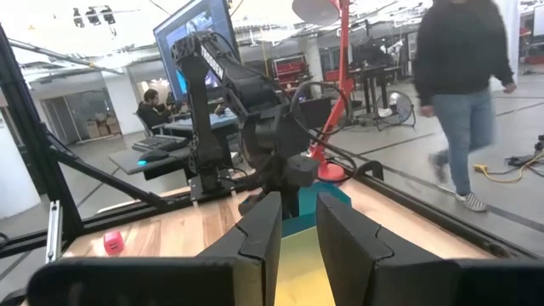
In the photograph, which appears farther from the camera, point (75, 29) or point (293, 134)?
point (75, 29)

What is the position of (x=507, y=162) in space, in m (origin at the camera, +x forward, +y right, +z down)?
(2.522, 2.183, 0.074)

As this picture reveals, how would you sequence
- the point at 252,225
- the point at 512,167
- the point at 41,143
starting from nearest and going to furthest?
the point at 252,225 < the point at 41,143 < the point at 512,167

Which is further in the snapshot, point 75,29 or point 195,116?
point 75,29

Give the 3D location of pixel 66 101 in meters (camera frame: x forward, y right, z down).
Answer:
(4.032, -3.041, -0.787)

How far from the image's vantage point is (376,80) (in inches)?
180.01

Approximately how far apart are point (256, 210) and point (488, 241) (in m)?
0.454

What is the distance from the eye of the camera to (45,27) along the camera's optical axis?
12.366 ft

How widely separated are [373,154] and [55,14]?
4.678 m

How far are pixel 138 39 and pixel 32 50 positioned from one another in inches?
55.04

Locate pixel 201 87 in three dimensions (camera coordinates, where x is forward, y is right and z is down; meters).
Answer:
(0.655, -0.167, -0.159)

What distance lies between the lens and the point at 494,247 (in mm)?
384

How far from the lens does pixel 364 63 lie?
455.7cm

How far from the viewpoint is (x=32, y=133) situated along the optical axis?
24.90 inches

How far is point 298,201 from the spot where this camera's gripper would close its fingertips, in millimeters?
427

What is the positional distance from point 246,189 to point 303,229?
0.358 meters

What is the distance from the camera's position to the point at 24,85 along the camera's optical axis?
0.624 m

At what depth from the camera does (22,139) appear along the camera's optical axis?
0.626 m

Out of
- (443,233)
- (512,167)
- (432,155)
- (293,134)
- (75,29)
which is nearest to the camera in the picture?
(293,134)

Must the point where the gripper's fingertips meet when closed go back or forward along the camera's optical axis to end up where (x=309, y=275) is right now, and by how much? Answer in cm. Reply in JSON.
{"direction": "forward", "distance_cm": 30.6}

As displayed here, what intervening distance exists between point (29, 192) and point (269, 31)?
13.303 ft

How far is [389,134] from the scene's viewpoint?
3.938 m

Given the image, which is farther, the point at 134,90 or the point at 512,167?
the point at 134,90

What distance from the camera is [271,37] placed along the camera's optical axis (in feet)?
14.631

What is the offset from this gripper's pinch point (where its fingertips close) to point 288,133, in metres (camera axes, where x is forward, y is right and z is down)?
(0.282, 0.013, -0.048)

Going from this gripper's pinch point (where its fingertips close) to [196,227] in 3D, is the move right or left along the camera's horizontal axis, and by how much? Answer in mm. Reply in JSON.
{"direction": "left", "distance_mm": 185}

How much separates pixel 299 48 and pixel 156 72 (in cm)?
232.0
